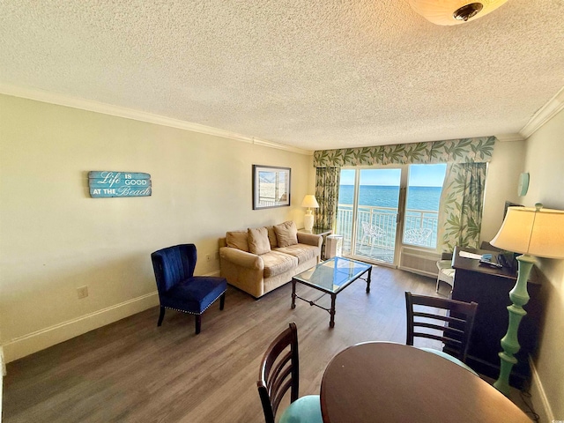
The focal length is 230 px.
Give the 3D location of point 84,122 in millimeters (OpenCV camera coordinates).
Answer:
(-1918, -859, 2184)

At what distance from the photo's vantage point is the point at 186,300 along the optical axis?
7.53 feet

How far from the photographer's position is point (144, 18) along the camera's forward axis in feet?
3.45

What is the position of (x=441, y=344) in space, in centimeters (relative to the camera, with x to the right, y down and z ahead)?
(160, 133, 226)

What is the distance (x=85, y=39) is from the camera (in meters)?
1.21

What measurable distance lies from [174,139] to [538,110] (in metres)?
3.85

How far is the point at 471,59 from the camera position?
132cm

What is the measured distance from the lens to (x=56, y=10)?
1.01 metres

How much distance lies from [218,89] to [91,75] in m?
0.90

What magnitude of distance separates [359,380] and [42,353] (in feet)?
9.09

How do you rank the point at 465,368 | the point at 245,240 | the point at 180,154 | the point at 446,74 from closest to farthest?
the point at 465,368, the point at 446,74, the point at 180,154, the point at 245,240

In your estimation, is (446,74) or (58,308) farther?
(58,308)

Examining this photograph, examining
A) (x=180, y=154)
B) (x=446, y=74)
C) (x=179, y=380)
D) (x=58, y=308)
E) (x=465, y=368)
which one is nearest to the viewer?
(x=465, y=368)

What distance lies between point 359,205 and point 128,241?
160 inches

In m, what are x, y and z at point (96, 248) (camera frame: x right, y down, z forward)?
(-1.93, 0.38, 2.35)

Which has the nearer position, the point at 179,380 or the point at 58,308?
the point at 179,380

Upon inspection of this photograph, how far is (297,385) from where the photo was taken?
1245 mm

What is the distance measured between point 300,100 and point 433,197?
124 inches

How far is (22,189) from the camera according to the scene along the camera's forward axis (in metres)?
1.92

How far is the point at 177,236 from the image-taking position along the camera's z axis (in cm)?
298

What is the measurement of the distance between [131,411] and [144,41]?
234cm

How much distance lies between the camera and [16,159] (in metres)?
1.88

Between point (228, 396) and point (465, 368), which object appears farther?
point (228, 396)
